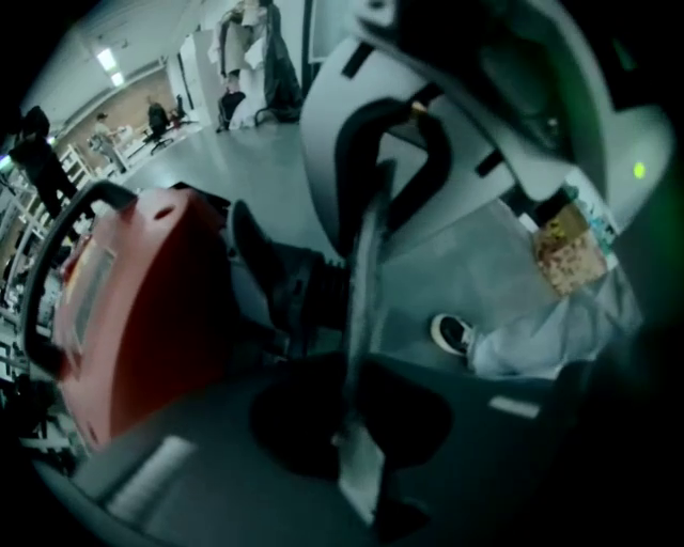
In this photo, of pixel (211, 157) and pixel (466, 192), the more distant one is pixel (211, 157).
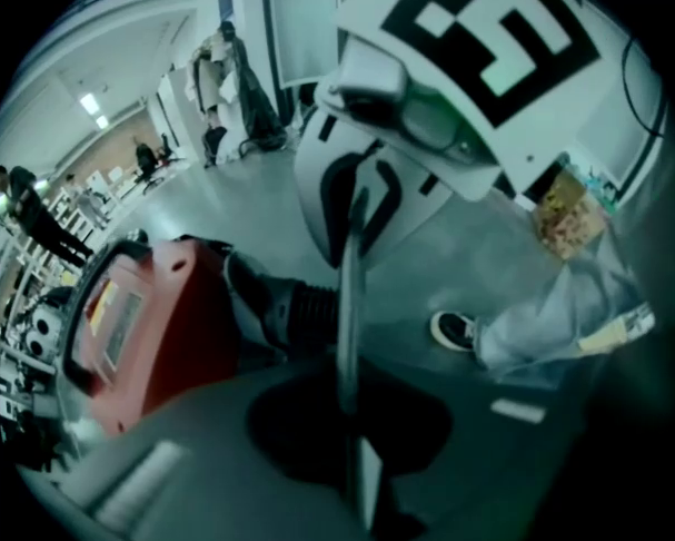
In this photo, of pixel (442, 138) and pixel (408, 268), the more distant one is pixel (408, 268).
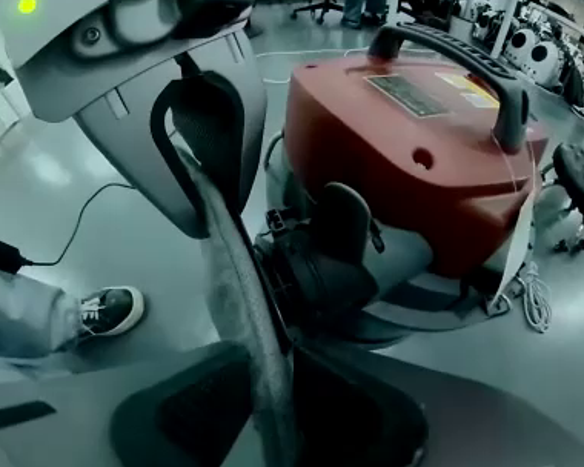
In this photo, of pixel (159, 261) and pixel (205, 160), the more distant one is pixel (159, 261).
